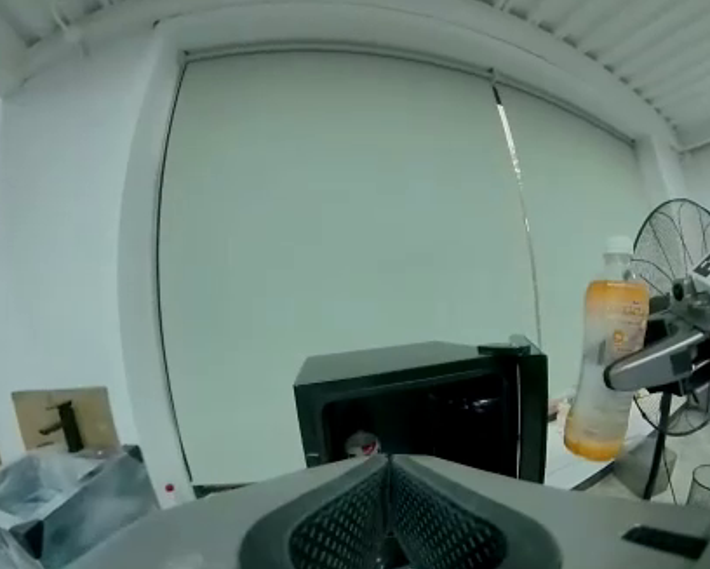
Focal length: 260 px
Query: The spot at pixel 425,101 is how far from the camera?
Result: 119.8 cm
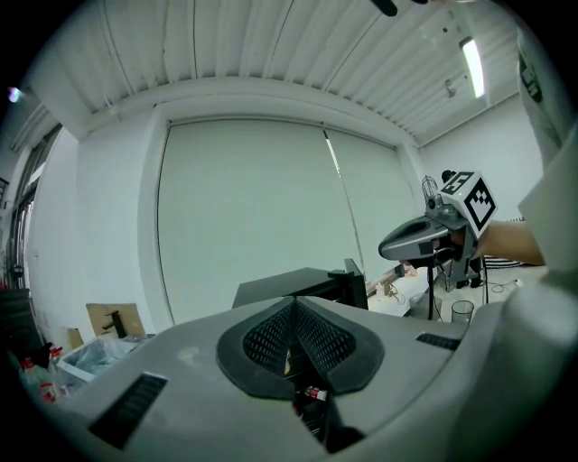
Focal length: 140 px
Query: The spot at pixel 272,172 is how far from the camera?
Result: 110.4 cm
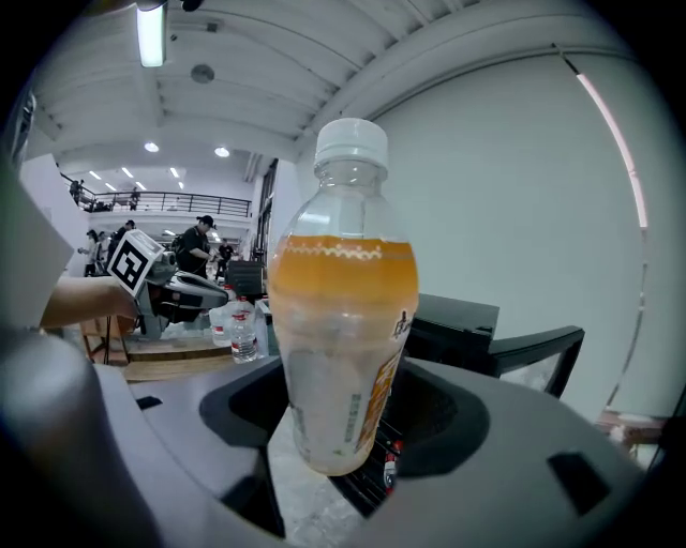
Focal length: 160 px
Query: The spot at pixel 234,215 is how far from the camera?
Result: 529.5 cm
